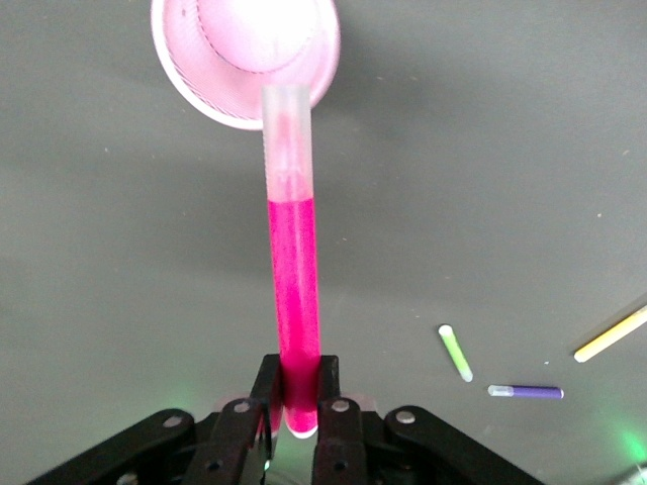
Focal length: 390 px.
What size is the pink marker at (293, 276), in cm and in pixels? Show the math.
Real size ≈ 12.3 cm
Edge pixels: (285, 85), (300, 437)
Size in the image = √((300 - 285)² + (437 - 85)²) = 352 px
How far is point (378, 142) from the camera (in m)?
0.34
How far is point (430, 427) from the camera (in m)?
0.11
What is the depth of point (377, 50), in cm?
28.9
